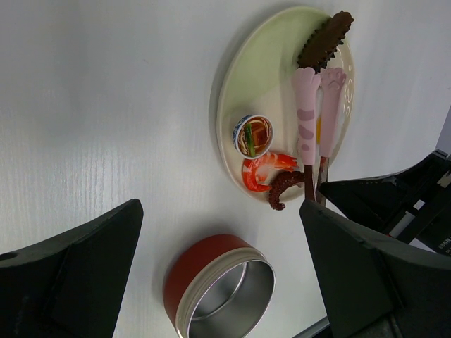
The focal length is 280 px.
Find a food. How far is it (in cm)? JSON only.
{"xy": [285, 179], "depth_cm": 31.0}
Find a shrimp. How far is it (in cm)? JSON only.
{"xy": [256, 169], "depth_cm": 28.6}
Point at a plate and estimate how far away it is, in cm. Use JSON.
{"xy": [257, 81], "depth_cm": 26.2}
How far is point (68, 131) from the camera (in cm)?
18.9
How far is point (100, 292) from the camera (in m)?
0.100
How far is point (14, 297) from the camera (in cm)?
5.9
